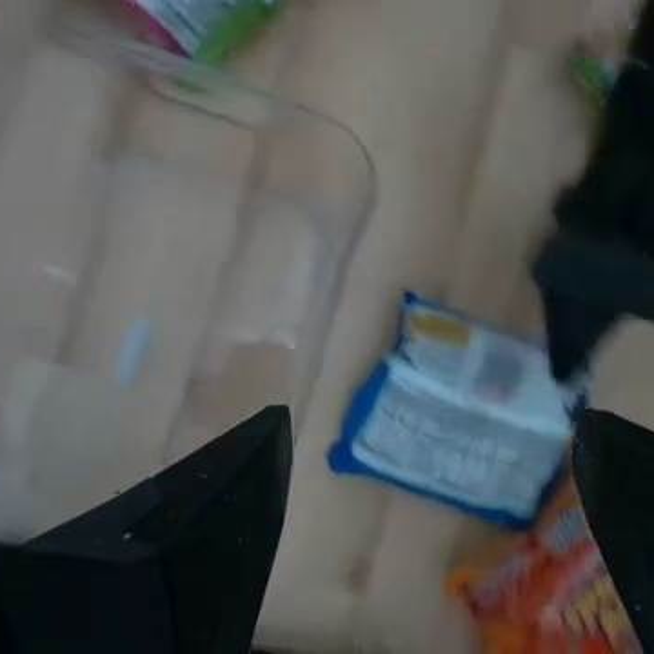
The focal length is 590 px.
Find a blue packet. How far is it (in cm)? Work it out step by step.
Pixel: (460, 416)
Edge pixels: (430, 498), (496, 329)
Span in the image = √((496 − 430)² + (498 − 329)²) = 181 px
Physical span ≈ 11.0 cm
Distance from the camera = focal length × physical span ÷ span in the image = 590 × 11.0 ÷ 181 = 35.9 cm
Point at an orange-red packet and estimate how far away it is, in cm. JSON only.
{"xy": [536, 589], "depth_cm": 34.7}
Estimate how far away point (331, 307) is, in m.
0.367
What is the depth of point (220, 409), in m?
0.349
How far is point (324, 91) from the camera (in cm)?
37.2
